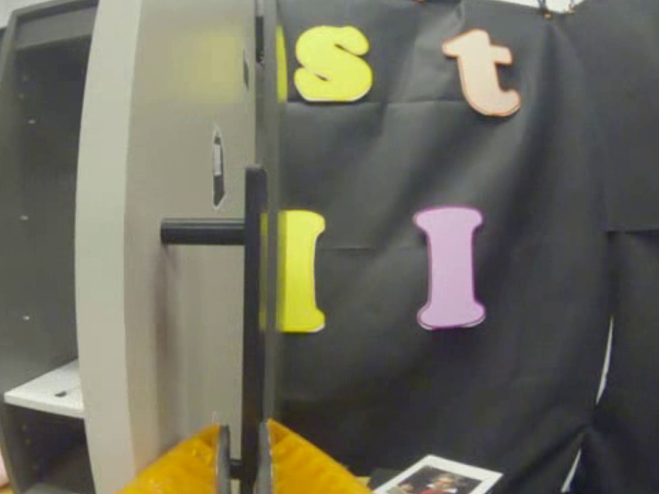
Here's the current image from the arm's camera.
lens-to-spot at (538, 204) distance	924 mm
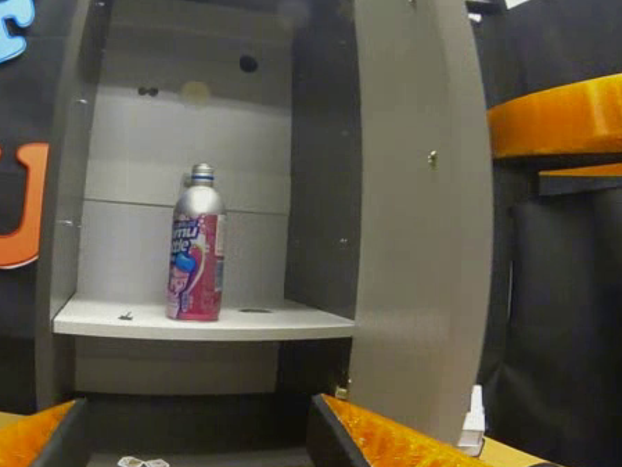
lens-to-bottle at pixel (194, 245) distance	466 mm
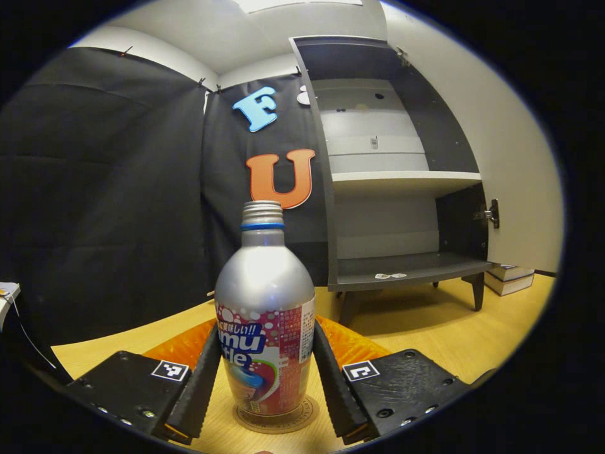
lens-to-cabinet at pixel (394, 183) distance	343 mm
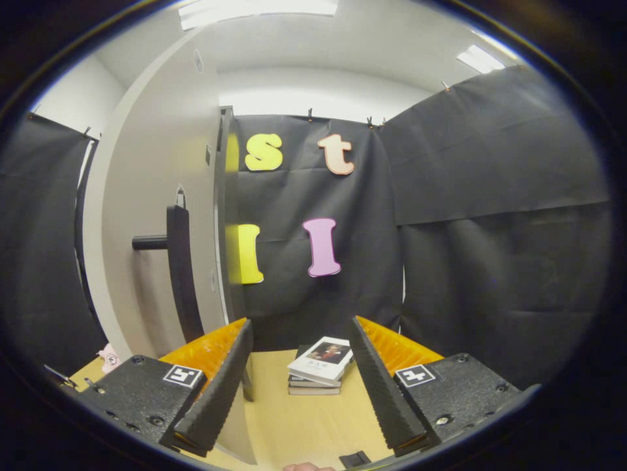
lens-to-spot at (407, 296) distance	938 mm
